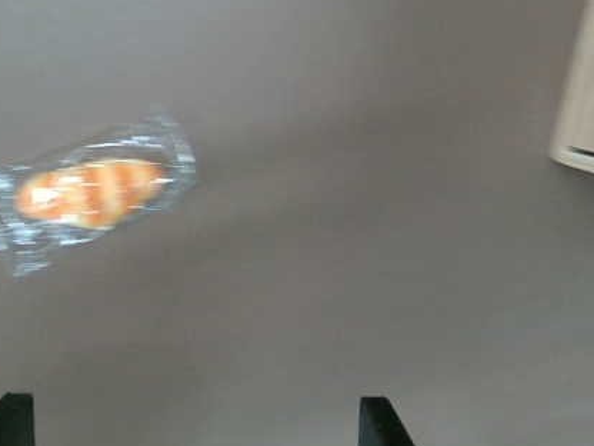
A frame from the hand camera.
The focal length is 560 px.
hand lateral shift for the roll @ (86, 192): 11.8 cm to the left.
the roll @ (86, 192) forward distance from tips along the approach axis: 34.0 cm.
